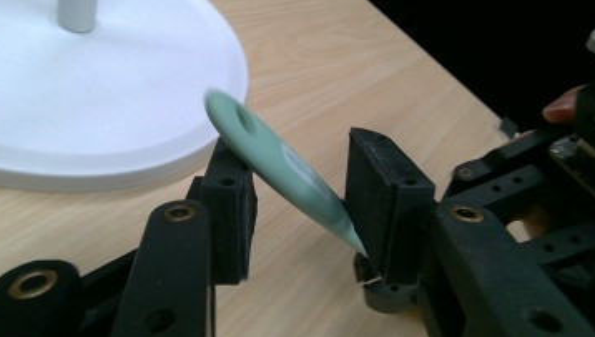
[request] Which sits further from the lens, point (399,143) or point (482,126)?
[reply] point (482,126)
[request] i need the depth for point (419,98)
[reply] 37.7 cm
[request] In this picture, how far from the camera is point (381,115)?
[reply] 32.0 cm
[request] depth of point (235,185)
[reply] 8.0 cm
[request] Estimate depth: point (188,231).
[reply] 6.8 cm
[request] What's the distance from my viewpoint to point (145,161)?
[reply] 16.5 cm
